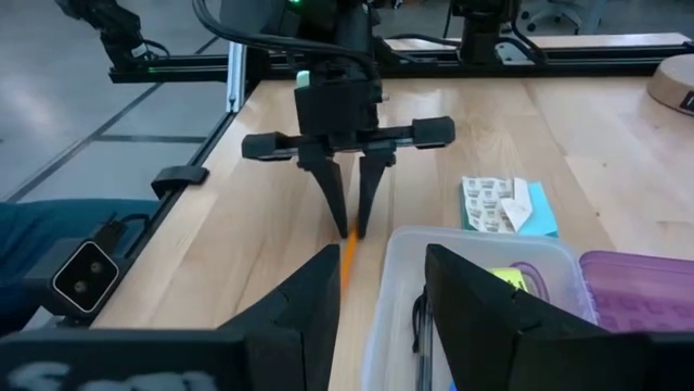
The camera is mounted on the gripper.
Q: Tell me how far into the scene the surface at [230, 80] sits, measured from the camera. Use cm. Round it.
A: 52
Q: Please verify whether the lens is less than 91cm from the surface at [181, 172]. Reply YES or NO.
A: YES
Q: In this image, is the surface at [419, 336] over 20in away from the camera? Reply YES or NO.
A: NO
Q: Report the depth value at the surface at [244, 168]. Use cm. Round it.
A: 41
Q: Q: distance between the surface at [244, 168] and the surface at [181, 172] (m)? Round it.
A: 0.07
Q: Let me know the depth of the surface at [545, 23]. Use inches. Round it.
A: 119
